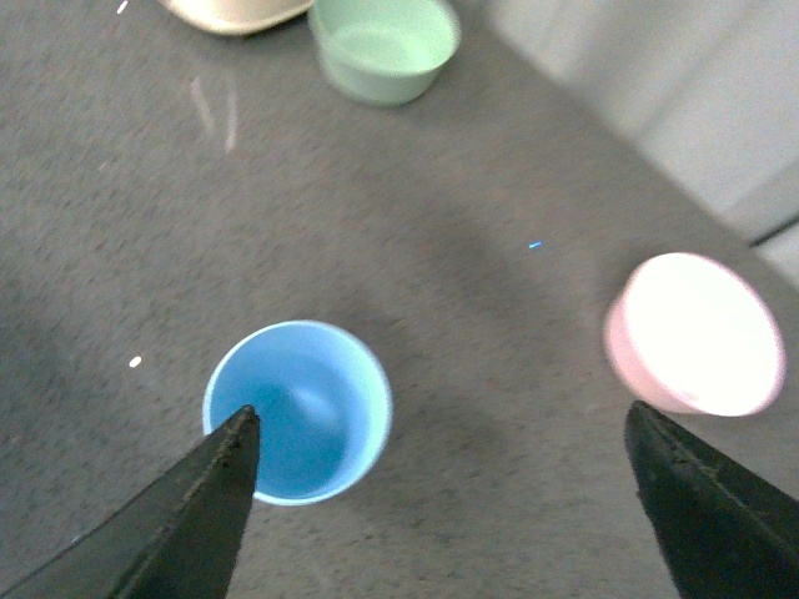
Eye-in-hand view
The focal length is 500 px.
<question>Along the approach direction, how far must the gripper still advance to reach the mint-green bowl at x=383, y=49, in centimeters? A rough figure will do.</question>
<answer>43 cm forward.</answer>
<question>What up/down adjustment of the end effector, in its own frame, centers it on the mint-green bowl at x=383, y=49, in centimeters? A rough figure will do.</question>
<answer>Move 5 cm up.</answer>
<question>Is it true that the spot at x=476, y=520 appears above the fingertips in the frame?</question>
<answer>No.</answer>
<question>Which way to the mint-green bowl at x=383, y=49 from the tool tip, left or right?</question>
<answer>From what I can see, left.</answer>
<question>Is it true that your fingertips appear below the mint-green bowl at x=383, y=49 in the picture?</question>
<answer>Yes.</answer>
